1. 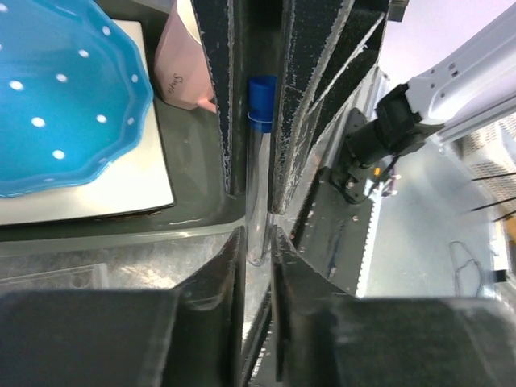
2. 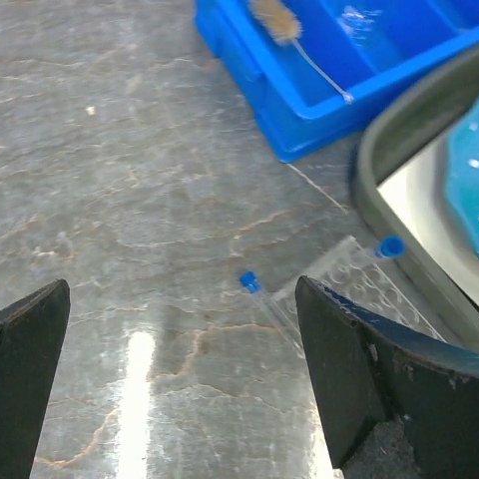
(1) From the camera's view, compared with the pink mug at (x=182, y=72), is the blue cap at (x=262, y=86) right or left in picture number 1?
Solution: right
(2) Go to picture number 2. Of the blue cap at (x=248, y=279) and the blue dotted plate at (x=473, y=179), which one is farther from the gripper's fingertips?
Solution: the blue dotted plate
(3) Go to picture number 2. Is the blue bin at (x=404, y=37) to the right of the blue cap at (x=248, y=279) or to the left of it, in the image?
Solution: right
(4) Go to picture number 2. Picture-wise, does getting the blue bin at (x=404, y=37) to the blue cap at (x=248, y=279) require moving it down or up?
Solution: down
